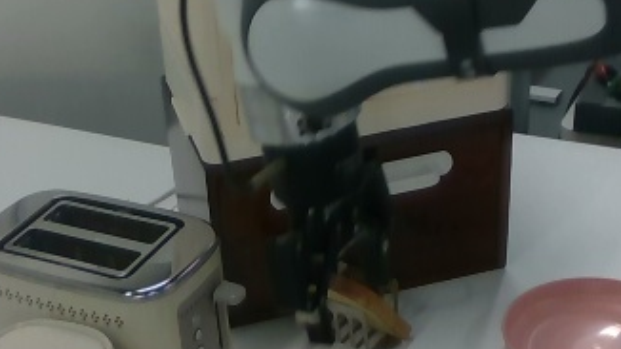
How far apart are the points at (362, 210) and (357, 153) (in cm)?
6.1
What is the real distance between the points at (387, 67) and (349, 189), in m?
0.198
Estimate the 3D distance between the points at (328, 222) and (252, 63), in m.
0.207
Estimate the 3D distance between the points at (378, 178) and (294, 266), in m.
0.129
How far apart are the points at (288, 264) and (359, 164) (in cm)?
9.2
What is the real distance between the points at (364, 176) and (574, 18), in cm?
28.1
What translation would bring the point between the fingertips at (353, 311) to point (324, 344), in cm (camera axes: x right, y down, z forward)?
-2.6, 2.4, -3.5
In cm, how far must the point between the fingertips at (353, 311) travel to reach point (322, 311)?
5.9
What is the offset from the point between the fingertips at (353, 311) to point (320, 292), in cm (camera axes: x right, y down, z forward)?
-3.0, -1.8, -6.2
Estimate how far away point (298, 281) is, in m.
0.863
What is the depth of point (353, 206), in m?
0.906
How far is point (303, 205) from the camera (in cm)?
87.0
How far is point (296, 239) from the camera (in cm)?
85.7
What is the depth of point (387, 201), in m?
0.956
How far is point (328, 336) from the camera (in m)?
0.907
